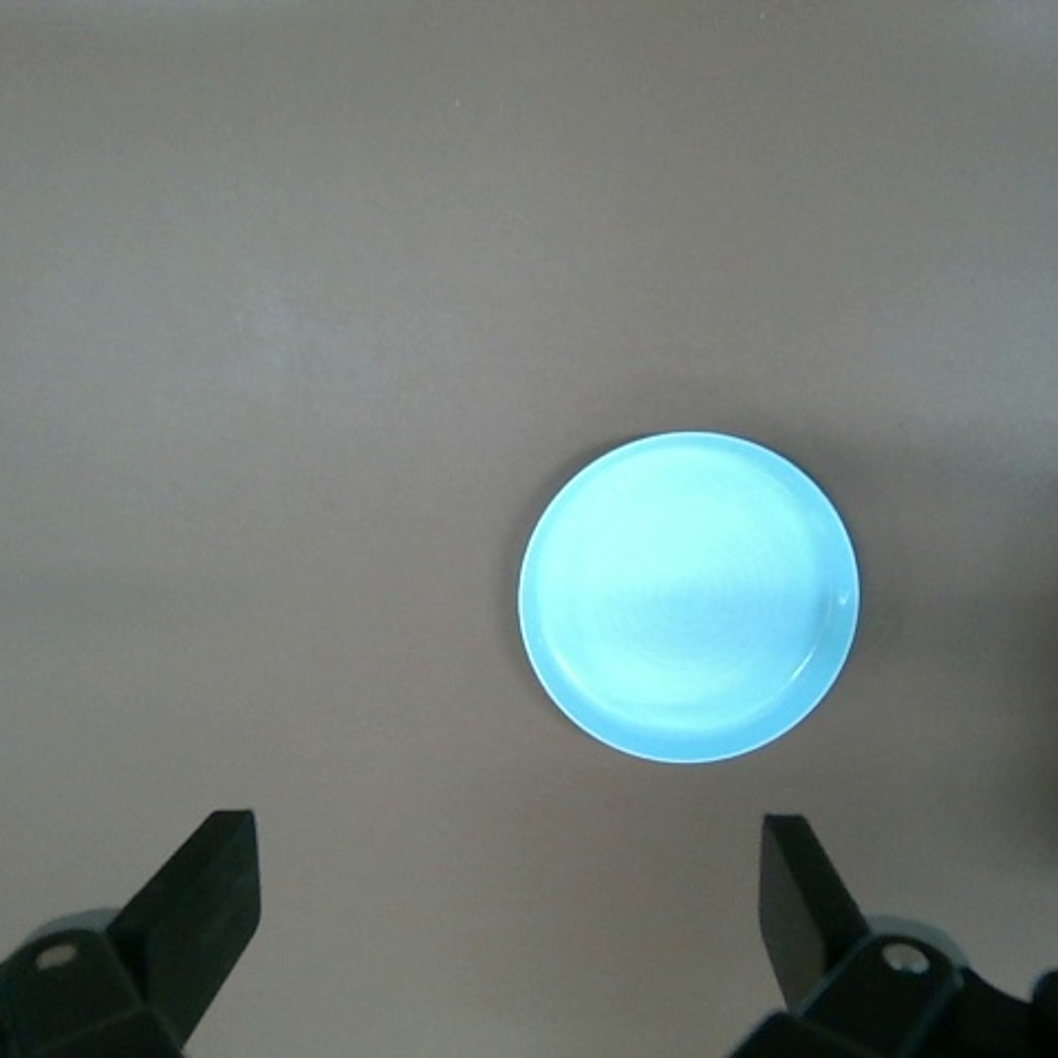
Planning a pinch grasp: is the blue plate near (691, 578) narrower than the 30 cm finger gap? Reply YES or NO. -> YES
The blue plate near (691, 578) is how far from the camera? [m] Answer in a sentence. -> Relative to the camera, the blue plate near (691, 578) sits at a depth of 0.478 m.
